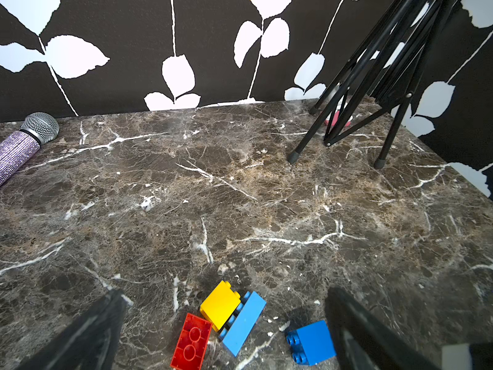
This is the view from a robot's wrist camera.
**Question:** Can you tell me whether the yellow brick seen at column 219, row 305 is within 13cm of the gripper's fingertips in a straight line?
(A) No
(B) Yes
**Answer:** (A)

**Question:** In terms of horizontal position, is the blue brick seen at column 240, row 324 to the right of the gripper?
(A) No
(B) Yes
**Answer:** (B)

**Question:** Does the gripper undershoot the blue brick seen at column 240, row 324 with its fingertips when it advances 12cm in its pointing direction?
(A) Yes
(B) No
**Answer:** (B)

